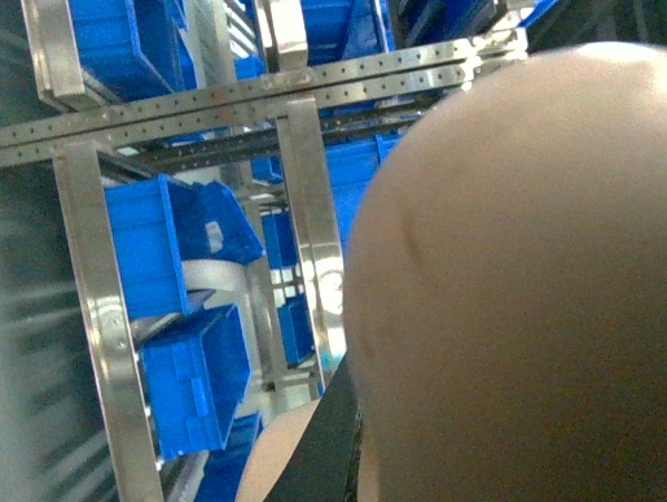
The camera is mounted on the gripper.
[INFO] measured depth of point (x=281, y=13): 1.27 m.
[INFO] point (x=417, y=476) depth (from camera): 0.06 m.
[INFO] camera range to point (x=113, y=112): 1.43 m.
